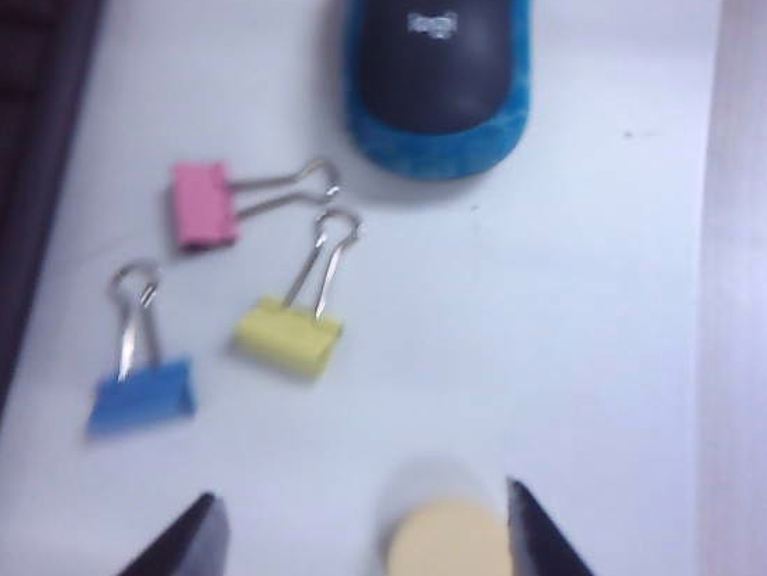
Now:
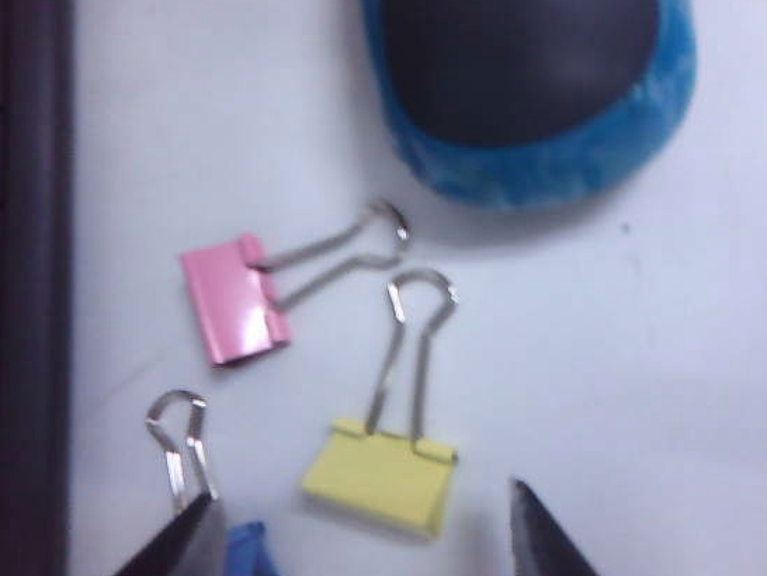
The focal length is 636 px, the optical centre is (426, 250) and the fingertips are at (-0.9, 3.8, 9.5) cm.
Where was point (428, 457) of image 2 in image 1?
[321, 329]
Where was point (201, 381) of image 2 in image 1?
[160, 260]
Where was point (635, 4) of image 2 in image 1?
[499, 74]
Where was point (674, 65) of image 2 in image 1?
[515, 111]
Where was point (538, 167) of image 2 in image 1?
[432, 151]
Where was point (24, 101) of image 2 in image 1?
[68, 26]
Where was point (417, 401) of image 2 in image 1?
[322, 293]
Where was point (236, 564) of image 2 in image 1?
[170, 383]
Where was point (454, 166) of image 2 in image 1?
[384, 138]
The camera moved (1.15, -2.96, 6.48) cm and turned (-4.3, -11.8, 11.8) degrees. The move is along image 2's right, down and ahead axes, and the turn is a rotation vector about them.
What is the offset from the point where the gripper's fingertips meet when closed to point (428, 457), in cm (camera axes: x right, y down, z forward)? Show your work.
In image 1: (321, 329)
Lens distortion: small
With the camera's turn undone = (321, 329) rotated by (4.3, 11.8, -11.8) degrees = (466, 287)
Shift in y = 287 − 457 = -170 px
Pixels from centre = 287 − 250 = 37 px
Depth = (focal length × move down − pixels from centre × move ahead) / shift = (636 × (-2.96) − 37 × 6.48) / (-170) = (-1882.56 − 239.76) / (-170) = -2122.32 / (-170) = 12.5 cm
Right of the camera = (x − centre x) × depth / focal length = (428 − 426) × 12.5 / 636 = 0.0 cm
Down from the camera = (y − centre y) × depth / focal length = (457 − 250) × 12.5 / 636 = 4.1 cm
From the fingertips = (right, down, depth) − fingertips = (0.0, 4.1, 12.5) − (-0.9, 3.8, 9.5) = (0.9, 0.3, 3.0) cm
Between the fingers? no
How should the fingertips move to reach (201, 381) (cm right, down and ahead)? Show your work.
In image 1: (160, 260)
Lens distortion: small
With the camera's turn undone = (160, 260) rotated by (4.3, 11.8, -11.8) degrees = (305, 251)
Shift in y = 251 − 381 = -130 px
Pixels from centre = 251 − 250 = 1 px
Depth = (focal length × move down − pixels from centre × move ahead) / shift = (636 × (-2.96) − 1 × 6.48) / (-130) = (-1882.56 − 6.48) / (-130) = -1889.04 / (-130) = 14.5 cm
Right of the camera = (x − centre x) × depth / focal length = (201 − 426) × 14.5 / 636 = -5.1 cm
Down from the camera = (y − centre y) × depth / focal length = (381 − 250) × 14.5 / 636 = 3.0 cm
From the fingertips = (right, down, depth) − fingertips = (-5.1, 3.0, 14.5) − (-0.9, 3.8, 9.5) = (-4.2, -0.8, 5.0) cm
Between the fingers? no
